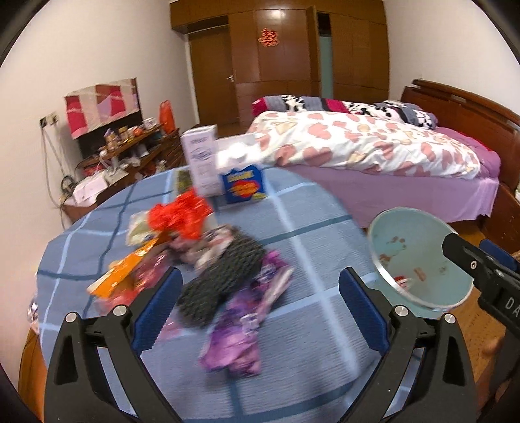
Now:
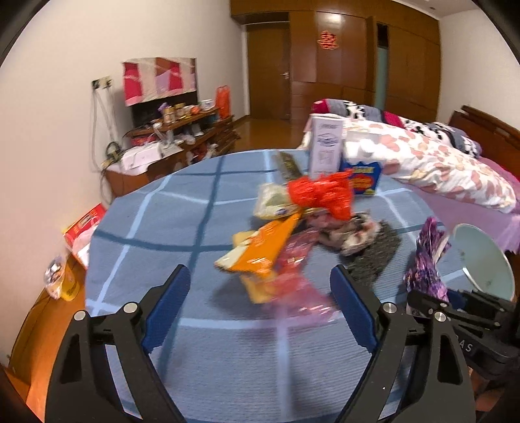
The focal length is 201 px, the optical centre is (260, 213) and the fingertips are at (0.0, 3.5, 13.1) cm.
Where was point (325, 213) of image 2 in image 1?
[180, 234]
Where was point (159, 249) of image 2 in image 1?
[77, 279]
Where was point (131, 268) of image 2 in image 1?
[61, 297]
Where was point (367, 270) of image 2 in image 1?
[201, 292]
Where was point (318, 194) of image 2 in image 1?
[167, 218]
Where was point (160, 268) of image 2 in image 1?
[76, 294]
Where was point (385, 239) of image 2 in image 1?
[236, 255]
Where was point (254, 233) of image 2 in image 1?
[120, 261]
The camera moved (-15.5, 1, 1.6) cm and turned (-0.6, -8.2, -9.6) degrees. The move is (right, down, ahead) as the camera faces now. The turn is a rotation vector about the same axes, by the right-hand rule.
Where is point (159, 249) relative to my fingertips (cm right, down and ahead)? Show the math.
Same point in image 1: (77, 279)
Lens distortion: too large to triangulate
Estimated depth: about 24.5 cm
Right of the camera: about -13.7 cm
Down from the camera: about 4.8 cm
From the fingertips = (right, down, depth) - fingertips = (-13.7, 4.8, 24.5) - (0.0, 3.5, 13.1) = (-13.7, 1.3, 11.4) cm
Is that point where the fingertips would close? no
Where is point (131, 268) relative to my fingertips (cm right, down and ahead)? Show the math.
Same point in image 1: (61, 297)
Lens distortion: too large to triangulate
Estimated depth: about 21.0 cm
Right of the camera: about -16.4 cm
Down from the camera: about 7.0 cm
From the fingertips = (right, down, depth) - fingertips = (-16.4, 7.0, 21.0) - (0.0, 3.5, 13.1) = (-16.4, 3.5, 7.9) cm
Is that point where the fingertips would close? no
